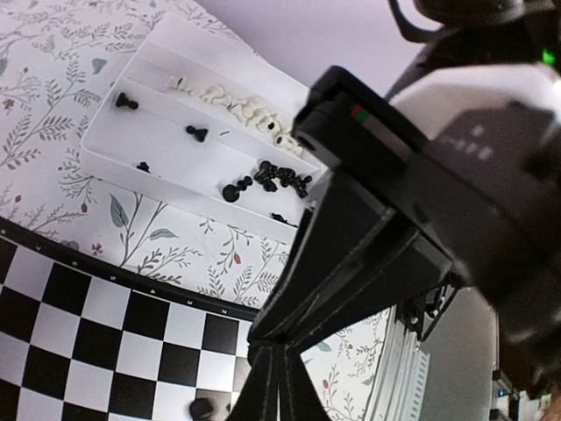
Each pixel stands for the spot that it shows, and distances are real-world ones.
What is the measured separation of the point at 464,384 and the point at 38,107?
2.622ft

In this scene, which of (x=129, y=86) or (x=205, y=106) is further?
(x=205, y=106)

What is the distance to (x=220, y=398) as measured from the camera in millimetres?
201

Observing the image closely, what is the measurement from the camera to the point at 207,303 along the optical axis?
23.5 centimetres

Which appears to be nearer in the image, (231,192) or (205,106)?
(231,192)

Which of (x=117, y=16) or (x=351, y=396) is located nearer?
(x=351, y=396)

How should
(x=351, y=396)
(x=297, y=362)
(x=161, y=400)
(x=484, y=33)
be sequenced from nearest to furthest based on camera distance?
(x=297, y=362) < (x=484, y=33) < (x=161, y=400) < (x=351, y=396)

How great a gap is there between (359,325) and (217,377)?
0.207m

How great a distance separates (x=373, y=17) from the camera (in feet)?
1.373

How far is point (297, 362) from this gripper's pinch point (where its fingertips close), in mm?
17

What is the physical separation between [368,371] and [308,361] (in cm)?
10.3

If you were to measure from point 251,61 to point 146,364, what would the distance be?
1.292ft

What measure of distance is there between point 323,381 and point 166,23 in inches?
18.70

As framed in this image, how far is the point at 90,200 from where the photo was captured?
224 mm

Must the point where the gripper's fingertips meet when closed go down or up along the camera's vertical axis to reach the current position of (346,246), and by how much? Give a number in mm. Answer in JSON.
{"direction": "up", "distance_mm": 39}

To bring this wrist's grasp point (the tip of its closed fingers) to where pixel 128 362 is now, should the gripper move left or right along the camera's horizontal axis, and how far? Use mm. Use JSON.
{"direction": "left", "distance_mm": 107}

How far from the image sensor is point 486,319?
2.116 ft

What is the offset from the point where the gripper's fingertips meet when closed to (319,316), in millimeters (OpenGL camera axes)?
(15, 12, -10)

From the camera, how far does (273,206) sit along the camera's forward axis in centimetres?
34.6

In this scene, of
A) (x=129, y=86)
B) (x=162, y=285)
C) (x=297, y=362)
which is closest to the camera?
(x=297, y=362)

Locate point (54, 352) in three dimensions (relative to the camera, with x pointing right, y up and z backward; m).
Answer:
(-0.151, -0.099, -0.147)

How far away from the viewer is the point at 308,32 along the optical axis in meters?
0.477

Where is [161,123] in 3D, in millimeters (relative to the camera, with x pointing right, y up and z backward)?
(-126, 90, -299)

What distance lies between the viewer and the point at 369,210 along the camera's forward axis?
3.53 inches

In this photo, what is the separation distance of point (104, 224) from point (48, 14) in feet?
1.015

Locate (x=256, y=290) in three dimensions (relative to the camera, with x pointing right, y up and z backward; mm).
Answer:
(-21, -83, -287)

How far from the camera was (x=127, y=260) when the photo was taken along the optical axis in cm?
22.4
